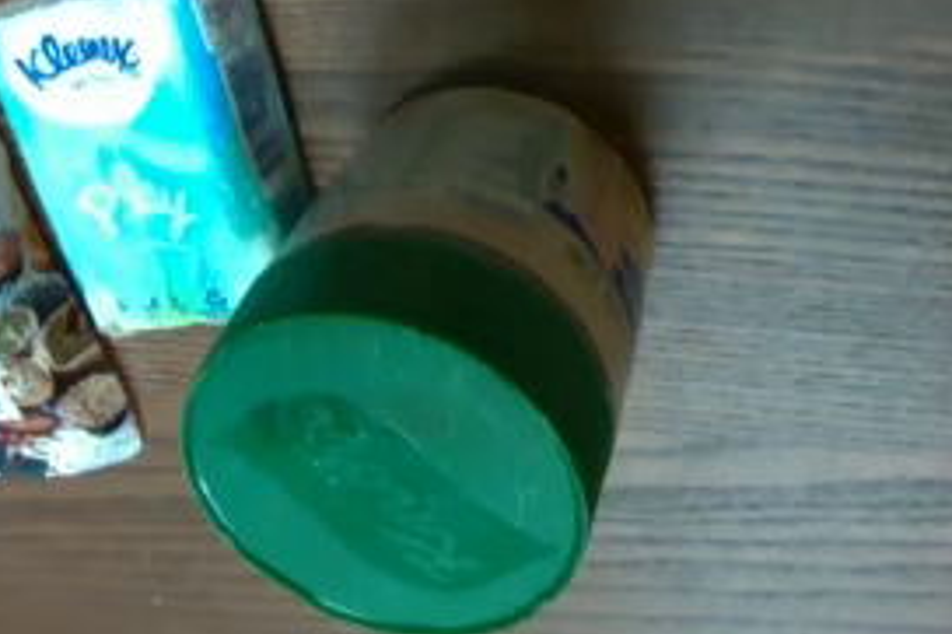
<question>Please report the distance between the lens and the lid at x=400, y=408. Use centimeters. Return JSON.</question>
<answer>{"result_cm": 16.5}</answer>
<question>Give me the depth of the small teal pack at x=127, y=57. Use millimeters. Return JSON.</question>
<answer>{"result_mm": 217}</answer>
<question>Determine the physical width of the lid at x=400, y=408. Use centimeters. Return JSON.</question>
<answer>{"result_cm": 6.0}</answer>
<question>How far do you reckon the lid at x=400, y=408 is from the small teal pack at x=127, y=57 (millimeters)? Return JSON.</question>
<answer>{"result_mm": 95}</answer>
